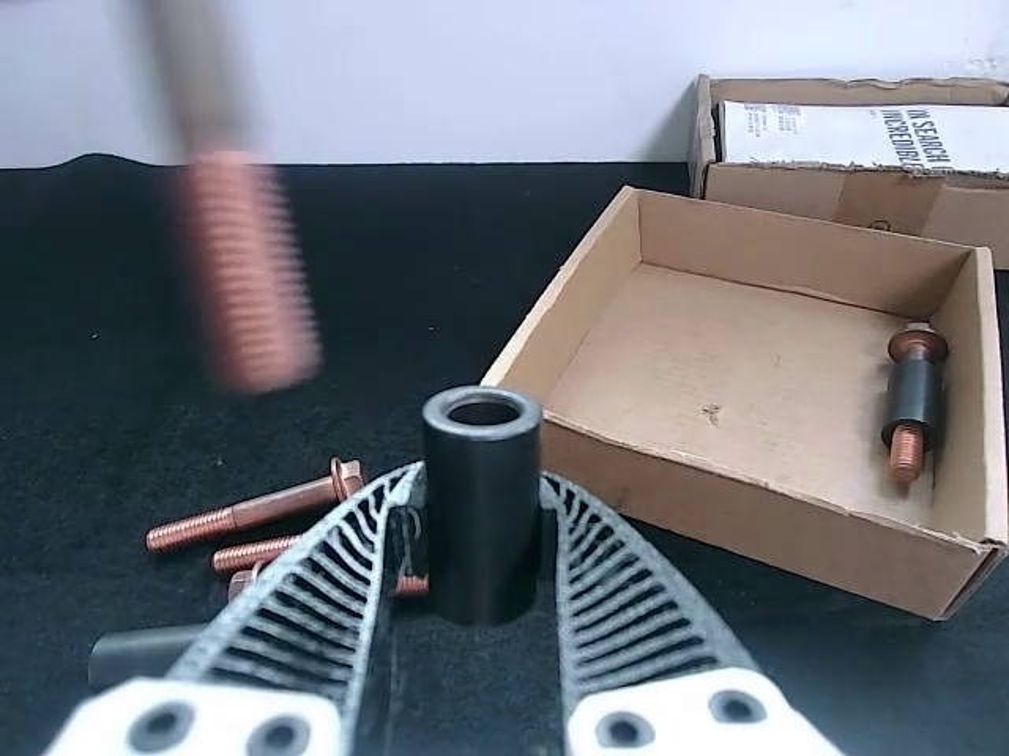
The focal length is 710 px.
Operator: If the camera were pointing due south, would the spare sleeve seen at (142, 649) be west or east of the black sleeve seen at (483, 518)?
Robot: east
Operator: If someone named the wrong side of the black sleeve seen at (483, 518) for the spare sleeve seen at (142, 649) from the camera's view, which side would a correction say: left or right?
Robot: left
Operator: With one ping from a sonar on the camera, would it pick up the echo off the black sleeve seen at (483, 518) after the one off the spare sleeve seen at (142, 649)?
Robot: no
Operator: With only the camera's flash lighting them and equally reflective surfaces, which should I tell someone will look brighter, the spare sleeve seen at (142, 649) or the black sleeve seen at (483, 518)?
Robot: the black sleeve
